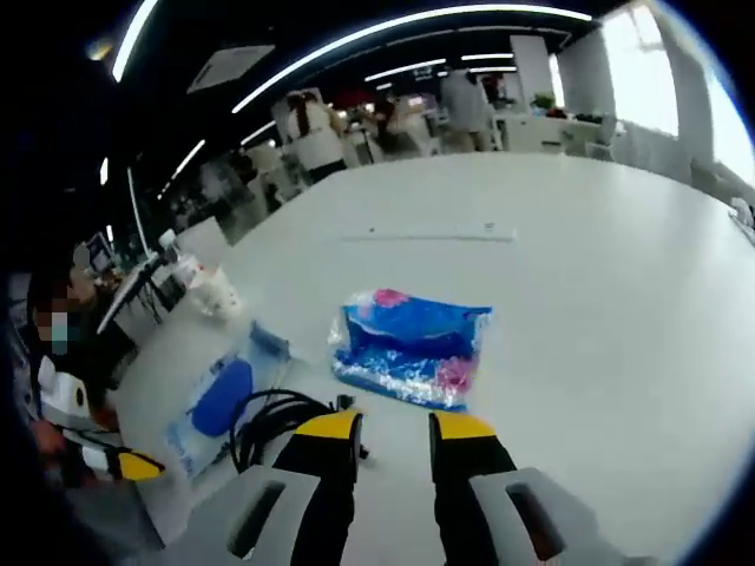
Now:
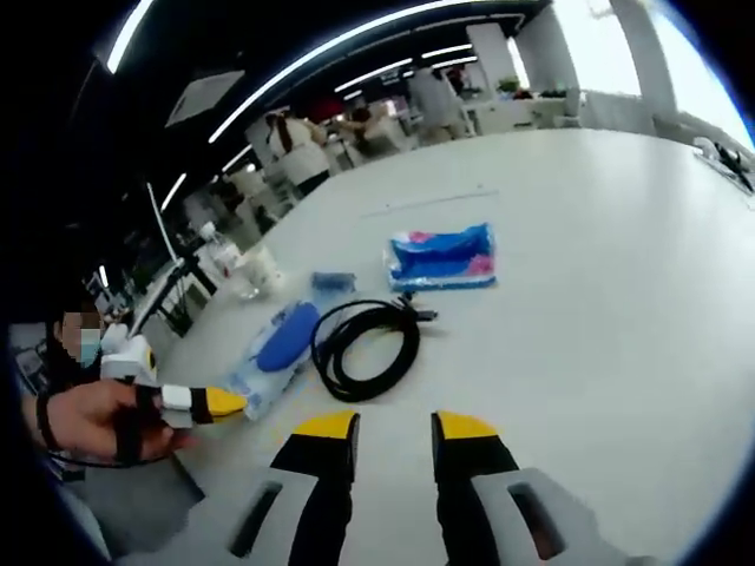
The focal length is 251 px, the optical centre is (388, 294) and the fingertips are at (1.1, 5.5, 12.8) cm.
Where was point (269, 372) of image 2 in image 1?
[203, 435]
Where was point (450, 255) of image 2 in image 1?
[417, 348]
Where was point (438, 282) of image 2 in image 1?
[395, 387]
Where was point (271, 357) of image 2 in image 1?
[204, 420]
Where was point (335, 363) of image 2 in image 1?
[254, 458]
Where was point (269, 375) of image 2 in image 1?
[203, 438]
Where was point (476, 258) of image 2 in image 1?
[450, 365]
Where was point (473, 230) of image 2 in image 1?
[457, 322]
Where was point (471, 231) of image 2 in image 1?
[454, 322]
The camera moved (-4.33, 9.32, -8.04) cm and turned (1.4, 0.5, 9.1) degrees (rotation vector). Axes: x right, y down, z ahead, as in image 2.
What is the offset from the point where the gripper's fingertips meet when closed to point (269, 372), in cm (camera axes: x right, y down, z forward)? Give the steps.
Same point in image 1: (203, 435)
Lens distortion: too large to triangulate
Depth by eye ≈ 26.4 cm
Right of the camera ≈ -14.2 cm
Down from the camera ≈ 9.4 cm
Offset = (right, down, depth) − fingertips = (-14.2, 9.4, 26.4) − (1.1, 5.5, 12.8) = (-15.3, 3.9, 13.6) cm
Between the fingers? no
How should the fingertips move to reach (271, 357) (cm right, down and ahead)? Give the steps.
Same point in image 1: (204, 420)
Lens distortion: too large to triangulate
Depth by eye ≈ 27.7 cm
Right of the camera ≈ -14.3 cm
Down from the camera ≈ 7.8 cm
Offset = (right, down, depth) − fingertips = (-14.3, 7.8, 27.7) − (1.1, 5.5, 12.8) = (-15.4, 2.3, 14.9) cm
Between the fingers? no
